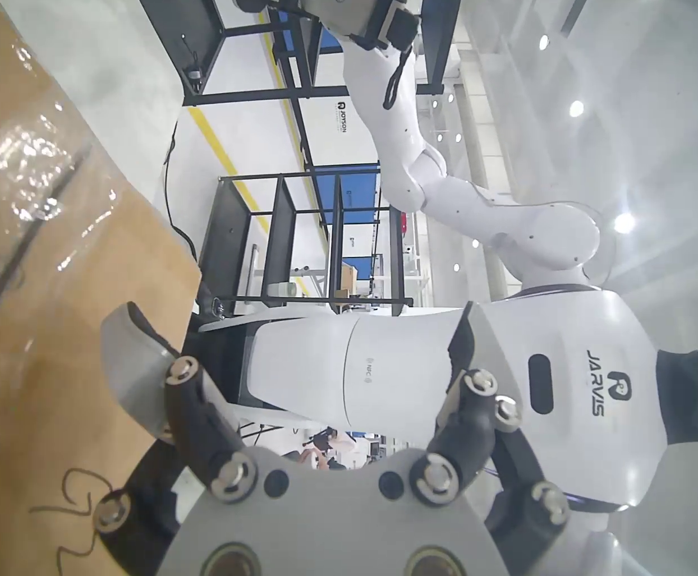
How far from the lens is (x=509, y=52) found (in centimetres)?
376.2

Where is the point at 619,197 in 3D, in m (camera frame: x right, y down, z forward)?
(3.162, -1.065, 3.082)

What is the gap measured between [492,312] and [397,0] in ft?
1.213

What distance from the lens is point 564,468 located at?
0.293 metres

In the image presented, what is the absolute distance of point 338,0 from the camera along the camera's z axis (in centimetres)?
20.0

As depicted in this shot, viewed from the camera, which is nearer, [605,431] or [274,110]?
[605,431]

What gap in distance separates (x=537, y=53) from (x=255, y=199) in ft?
14.376

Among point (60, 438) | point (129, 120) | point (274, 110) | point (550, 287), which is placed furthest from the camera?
point (274, 110)

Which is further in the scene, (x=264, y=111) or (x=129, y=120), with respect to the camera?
(x=264, y=111)

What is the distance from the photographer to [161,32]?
1.942 feet

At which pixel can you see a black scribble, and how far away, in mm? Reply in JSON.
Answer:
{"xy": [69, 498], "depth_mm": 93}

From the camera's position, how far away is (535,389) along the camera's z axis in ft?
1.069

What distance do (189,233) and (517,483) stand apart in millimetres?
1588

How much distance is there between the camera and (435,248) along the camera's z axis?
170.89 inches

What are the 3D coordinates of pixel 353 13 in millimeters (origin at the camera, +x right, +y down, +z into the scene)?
(4, -216, 203)

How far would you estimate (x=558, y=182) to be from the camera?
3560mm

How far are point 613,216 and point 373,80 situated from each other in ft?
13.845

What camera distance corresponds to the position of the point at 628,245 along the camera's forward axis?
2832mm

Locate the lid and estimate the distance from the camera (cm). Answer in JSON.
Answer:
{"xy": [59, 330], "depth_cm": 9.5}
